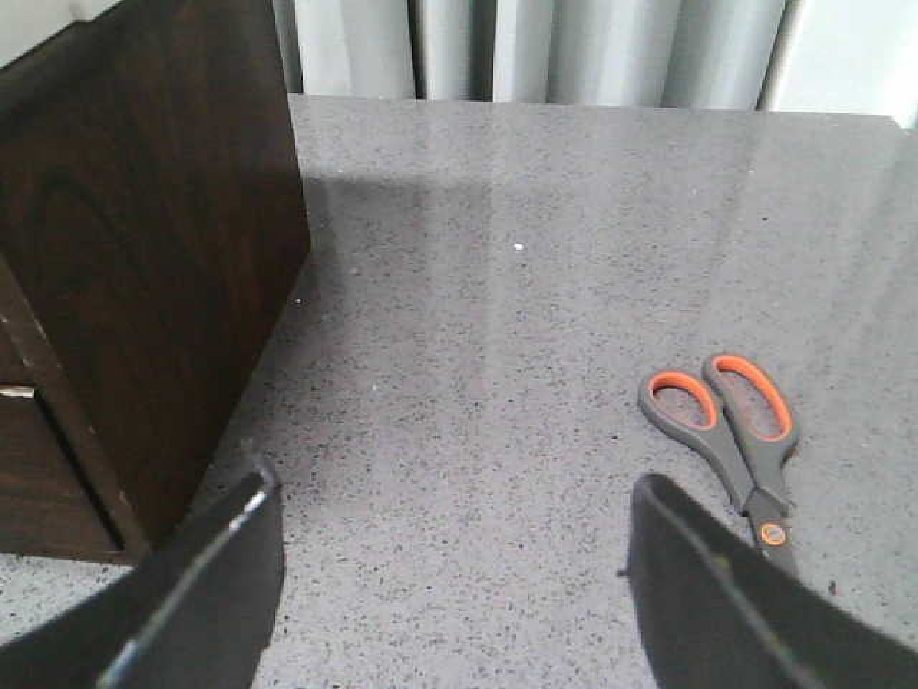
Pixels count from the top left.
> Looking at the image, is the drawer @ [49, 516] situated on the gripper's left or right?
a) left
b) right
a
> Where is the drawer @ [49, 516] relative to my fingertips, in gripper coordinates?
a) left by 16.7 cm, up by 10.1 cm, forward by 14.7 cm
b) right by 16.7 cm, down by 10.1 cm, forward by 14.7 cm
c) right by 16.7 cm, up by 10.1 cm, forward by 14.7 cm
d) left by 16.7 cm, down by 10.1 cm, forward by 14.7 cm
d
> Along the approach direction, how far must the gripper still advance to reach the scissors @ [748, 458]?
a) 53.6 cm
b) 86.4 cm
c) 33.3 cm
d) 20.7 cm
d
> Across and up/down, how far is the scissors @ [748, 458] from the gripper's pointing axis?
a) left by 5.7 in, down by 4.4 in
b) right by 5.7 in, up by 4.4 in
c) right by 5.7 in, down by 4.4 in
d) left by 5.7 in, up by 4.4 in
c
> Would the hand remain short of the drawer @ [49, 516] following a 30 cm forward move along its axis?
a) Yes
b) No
b
